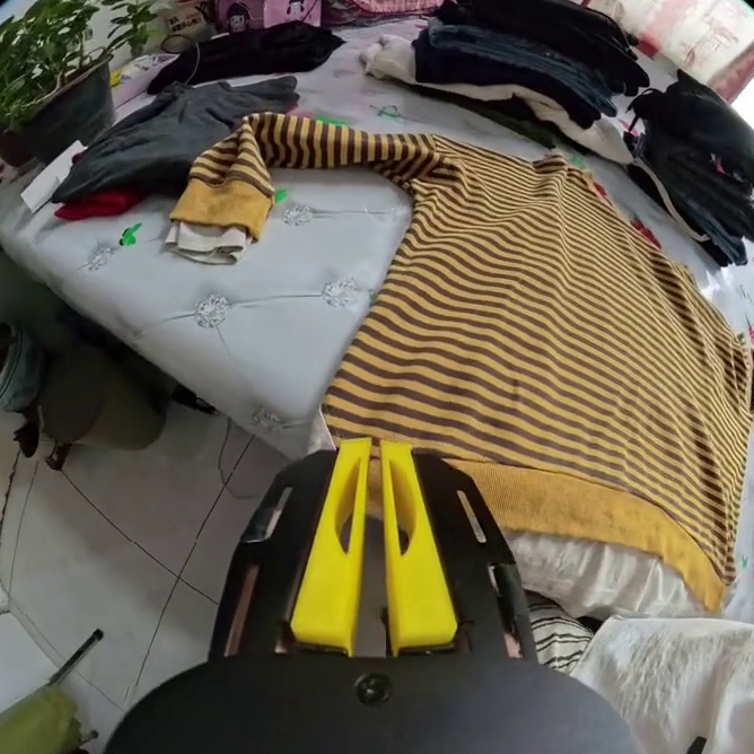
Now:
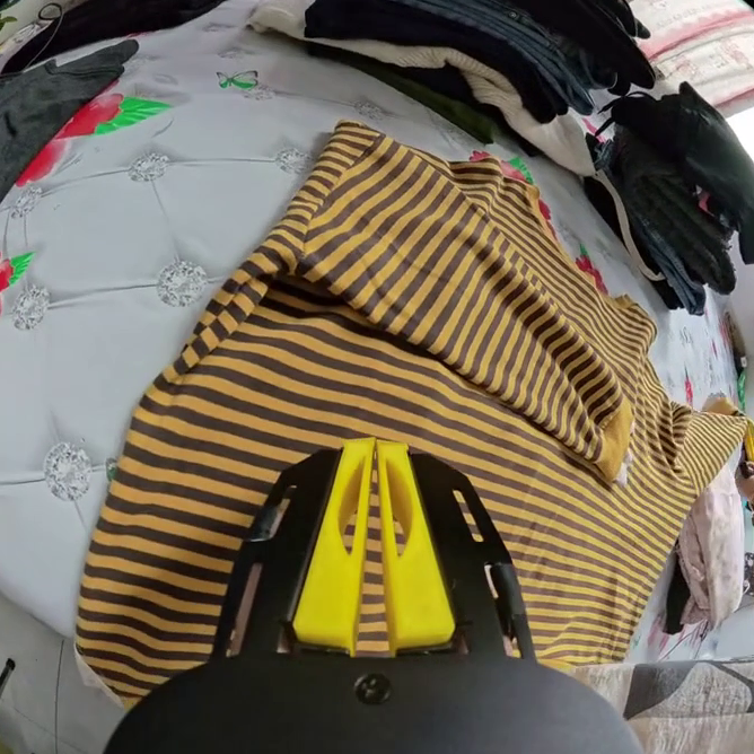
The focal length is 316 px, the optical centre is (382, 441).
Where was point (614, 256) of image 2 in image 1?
[665, 224]
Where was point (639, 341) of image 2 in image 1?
[691, 278]
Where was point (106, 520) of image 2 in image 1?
[369, 315]
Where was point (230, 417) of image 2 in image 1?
[446, 273]
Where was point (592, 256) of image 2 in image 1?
[643, 221]
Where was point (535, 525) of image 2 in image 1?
[637, 381]
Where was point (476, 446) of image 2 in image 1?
[585, 314]
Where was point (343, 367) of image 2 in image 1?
[502, 259]
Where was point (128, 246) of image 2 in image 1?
[360, 194]
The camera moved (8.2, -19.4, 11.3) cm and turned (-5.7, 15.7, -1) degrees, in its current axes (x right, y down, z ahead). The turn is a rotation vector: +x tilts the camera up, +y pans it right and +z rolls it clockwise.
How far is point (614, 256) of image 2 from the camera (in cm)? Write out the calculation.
Same point in image 1: (665, 224)
Lens distortion: too large to triangulate
Depth ≈ 43.0 cm
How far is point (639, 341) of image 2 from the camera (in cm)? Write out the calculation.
Same point in image 1: (691, 278)
Lens distortion: too large to triangulate
Depth ≈ 38.3 cm
